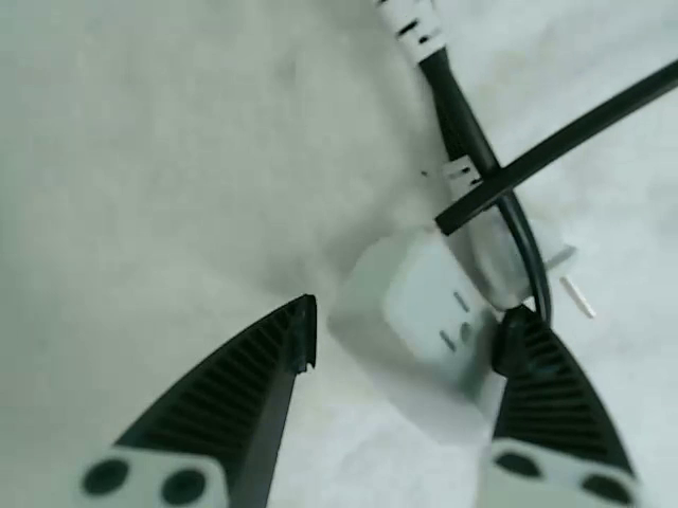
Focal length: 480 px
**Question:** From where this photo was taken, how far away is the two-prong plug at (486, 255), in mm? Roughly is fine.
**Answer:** 112 mm

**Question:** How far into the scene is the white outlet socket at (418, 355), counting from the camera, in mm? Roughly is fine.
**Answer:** 100 mm

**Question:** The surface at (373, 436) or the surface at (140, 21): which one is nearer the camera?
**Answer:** the surface at (140, 21)

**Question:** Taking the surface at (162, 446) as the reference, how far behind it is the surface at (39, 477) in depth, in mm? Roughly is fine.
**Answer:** 54 mm

